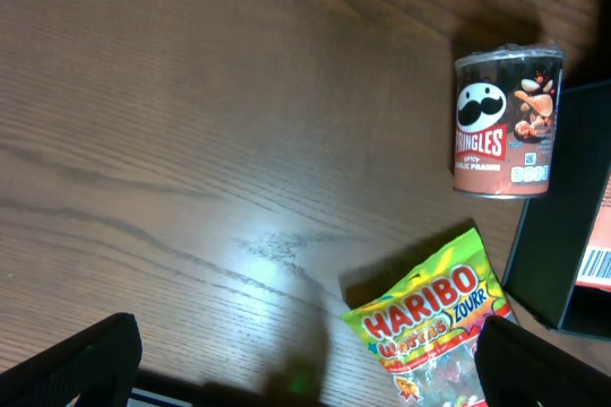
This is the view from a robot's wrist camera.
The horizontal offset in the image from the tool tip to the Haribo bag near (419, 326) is 10 centimetres to the right.
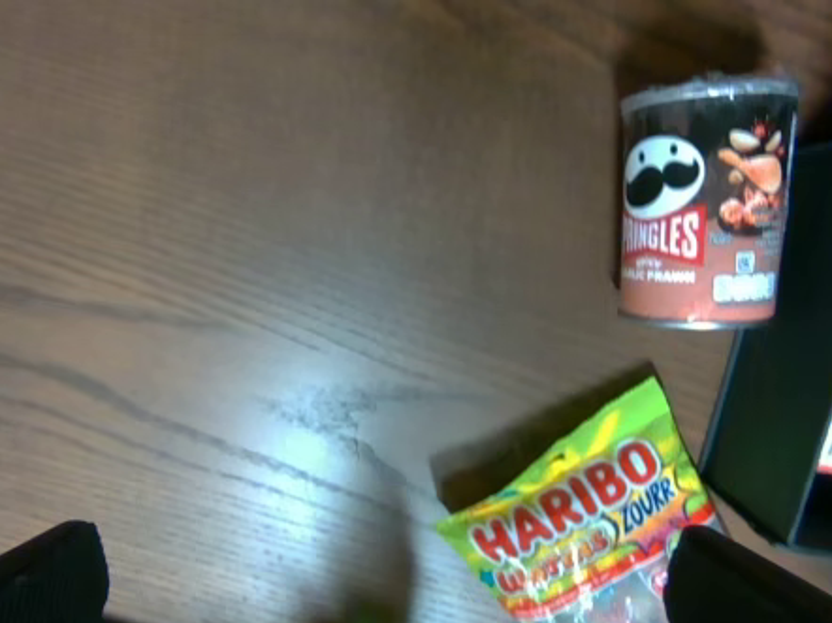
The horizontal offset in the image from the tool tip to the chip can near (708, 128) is 13 centimetres to the right.
